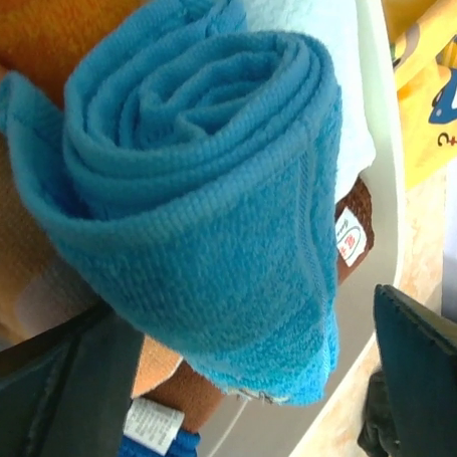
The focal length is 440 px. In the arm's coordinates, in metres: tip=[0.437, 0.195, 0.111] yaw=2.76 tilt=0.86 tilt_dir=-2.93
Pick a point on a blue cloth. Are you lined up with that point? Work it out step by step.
Blue cloth: at (176, 173)
Going straight down, the gripper lands at: (251, 293)
Offset right in the picture ≈ -0.049 m
Offset up in the picture ≈ 0.059 m
Picture right, in the arm's axes = (cos(yaw), sin(yaw)) = (cos(2.76), sin(2.76)) = (-0.928, 0.372)
Picture up, in the arm's axes = (-sin(yaw), cos(yaw)) = (-0.372, -0.928)
Move = offset right * picture right + offset up * picture up = -0.049 * (-0.928, 0.372) + 0.059 * (-0.372, -0.928) = (0.024, -0.073) m
New position = tip + move = (0.437, 0.195) + (0.024, -0.073) = (0.461, 0.122) m
Distance to move = sqrt(0.024^2 + (-0.073)^2) = 0.077 m
Lined up (within 0.02 m)? 0.077 >= 0.02, so no
